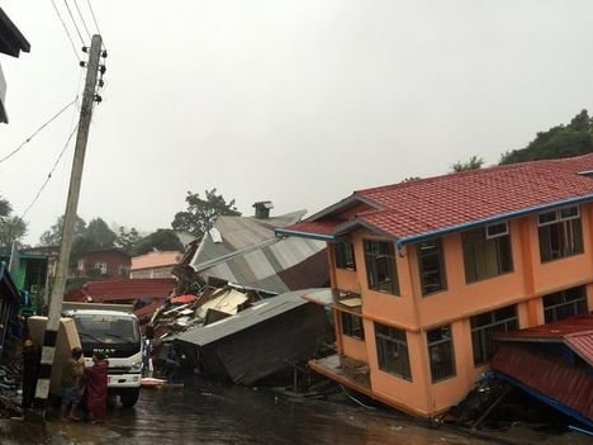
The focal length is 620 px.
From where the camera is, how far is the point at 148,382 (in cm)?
2261

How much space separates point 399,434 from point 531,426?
10.5 ft

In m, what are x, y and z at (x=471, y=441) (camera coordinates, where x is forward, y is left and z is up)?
(14.22, -4.05, -5.06)

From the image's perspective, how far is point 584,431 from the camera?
518 inches

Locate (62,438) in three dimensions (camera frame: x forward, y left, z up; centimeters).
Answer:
(1104, 415, -382)

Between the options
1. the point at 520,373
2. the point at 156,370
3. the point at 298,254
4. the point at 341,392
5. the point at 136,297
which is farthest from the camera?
the point at 136,297

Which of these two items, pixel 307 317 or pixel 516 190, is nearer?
pixel 516 190

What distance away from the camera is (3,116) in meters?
17.2

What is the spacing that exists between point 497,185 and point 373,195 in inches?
155

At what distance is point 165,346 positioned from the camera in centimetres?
2857

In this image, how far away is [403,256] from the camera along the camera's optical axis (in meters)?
16.6

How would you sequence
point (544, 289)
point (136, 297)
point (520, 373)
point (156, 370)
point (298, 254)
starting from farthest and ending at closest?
point (136, 297) > point (298, 254) > point (156, 370) > point (544, 289) > point (520, 373)

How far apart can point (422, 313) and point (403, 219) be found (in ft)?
8.32

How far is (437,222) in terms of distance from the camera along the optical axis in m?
16.1

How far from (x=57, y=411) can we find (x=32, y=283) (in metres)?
19.7

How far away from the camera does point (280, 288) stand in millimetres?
33266

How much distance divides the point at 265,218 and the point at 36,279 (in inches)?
730

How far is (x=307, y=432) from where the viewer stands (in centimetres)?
1461

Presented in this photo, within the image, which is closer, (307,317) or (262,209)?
(307,317)

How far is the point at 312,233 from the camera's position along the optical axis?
68.2 ft

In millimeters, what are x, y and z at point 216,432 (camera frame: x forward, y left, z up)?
(13605, 1765, -4619)

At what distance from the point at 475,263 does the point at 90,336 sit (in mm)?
10596

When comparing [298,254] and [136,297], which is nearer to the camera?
[298,254]
